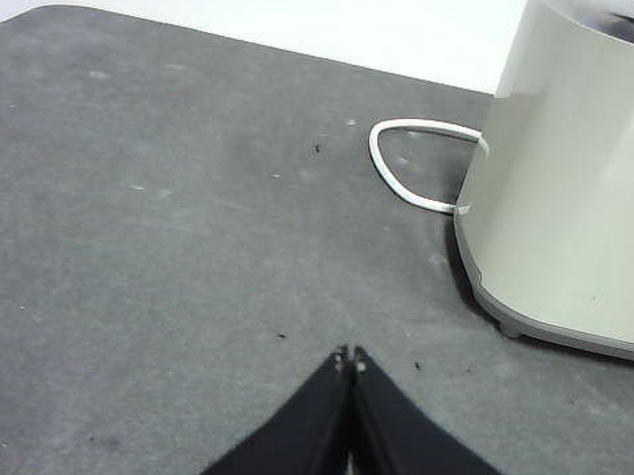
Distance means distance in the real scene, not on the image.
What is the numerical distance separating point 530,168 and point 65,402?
243 millimetres

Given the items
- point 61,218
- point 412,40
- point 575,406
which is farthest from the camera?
point 412,40

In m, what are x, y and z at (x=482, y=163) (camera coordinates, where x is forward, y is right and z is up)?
(0.372, 0.104, 0.047)

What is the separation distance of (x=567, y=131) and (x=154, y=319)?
223mm

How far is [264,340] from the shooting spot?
1.018ft

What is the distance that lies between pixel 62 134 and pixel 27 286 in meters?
0.18

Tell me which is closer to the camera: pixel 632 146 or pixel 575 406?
pixel 632 146

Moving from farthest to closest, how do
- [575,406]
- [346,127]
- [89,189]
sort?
[346,127] > [89,189] > [575,406]

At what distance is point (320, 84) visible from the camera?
0.65m

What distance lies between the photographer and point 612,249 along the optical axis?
29.3 centimetres

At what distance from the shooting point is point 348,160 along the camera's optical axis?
0.51 meters

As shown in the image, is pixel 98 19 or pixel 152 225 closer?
pixel 152 225

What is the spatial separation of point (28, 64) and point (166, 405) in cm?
41.5

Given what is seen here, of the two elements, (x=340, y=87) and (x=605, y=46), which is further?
(x=340, y=87)

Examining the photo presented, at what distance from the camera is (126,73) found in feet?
1.90

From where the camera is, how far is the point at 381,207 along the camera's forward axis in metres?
0.45

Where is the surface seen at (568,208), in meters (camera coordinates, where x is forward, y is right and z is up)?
(0.291, 0.124, 0.014)

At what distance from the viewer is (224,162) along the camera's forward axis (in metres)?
0.47

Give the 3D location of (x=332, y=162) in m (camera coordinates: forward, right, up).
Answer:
(0.499, 0.013, 0.063)

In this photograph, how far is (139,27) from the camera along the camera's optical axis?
0.71 m

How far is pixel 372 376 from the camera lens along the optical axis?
11.3cm

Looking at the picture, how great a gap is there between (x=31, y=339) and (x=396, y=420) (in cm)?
24.2

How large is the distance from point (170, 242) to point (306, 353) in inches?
4.58
